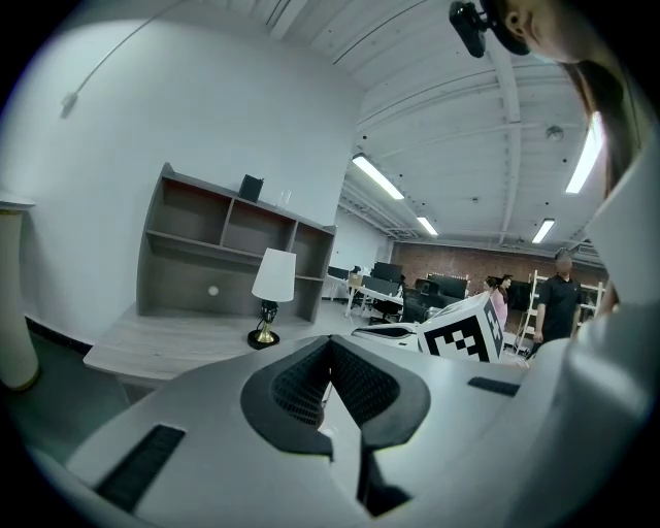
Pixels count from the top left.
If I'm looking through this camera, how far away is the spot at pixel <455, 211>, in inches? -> roughly 122.4 in
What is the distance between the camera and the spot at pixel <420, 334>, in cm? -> roughly 13.1 cm
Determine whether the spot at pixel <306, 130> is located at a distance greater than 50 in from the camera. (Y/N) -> N
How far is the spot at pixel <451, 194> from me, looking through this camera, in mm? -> roughly 2563 mm
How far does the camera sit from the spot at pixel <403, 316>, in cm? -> roughly 185.5 cm
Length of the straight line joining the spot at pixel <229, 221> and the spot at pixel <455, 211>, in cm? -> roughly 447.4 cm
